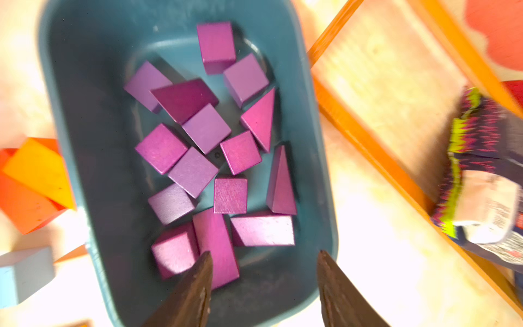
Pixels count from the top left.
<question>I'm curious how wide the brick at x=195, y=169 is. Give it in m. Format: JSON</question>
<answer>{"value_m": 0.031}</answer>
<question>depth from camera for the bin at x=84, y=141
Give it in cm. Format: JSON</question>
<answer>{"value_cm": 11.4}</answer>
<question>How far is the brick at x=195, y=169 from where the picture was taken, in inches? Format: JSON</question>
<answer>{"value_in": 6.2}</answer>
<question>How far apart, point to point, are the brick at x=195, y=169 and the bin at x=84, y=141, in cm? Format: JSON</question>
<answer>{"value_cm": 7.2}</answer>
